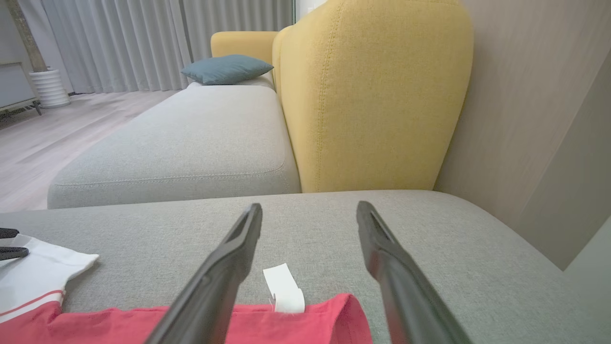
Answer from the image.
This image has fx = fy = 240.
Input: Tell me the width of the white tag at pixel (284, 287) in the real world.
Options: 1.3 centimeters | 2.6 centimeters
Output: 2.6 centimeters
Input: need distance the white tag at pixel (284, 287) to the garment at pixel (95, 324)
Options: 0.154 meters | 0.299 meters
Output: 0.154 meters
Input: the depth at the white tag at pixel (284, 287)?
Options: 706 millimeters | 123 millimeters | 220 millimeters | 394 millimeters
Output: 220 millimeters
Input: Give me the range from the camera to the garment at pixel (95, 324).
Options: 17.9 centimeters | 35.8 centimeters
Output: 17.9 centimeters
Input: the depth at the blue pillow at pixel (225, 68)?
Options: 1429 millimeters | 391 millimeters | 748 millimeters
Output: 1429 millimeters
